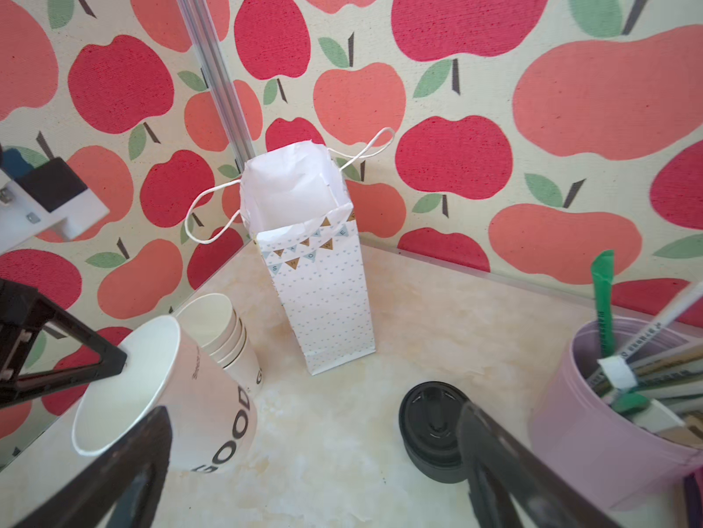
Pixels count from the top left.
Scanning this photo from top to bottom, which of the white paper cup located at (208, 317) or the lid do you reach last?
The lid.
If depth keying removed only the more distant of the white paper cup and the pink tumbler, would the pink tumbler stay in the picture?
Yes.
After swapping the lid with the white paper cup, is the lid on the right or left side of the white paper cup, as seen by the camera?
Left.
If a photographer sorted just the white paper cup and the pink tumbler into near and far layers, would the white paper cup go in the foreground or the background?
The background.
Suppose something hits the pink tumbler on the side next to the white paper cup. Does the pink tumbler move left or right in the image?
Right.
Putting the lid into the spot the pink tumbler currently occupies means moving it which way in the image, left or right?
Right.
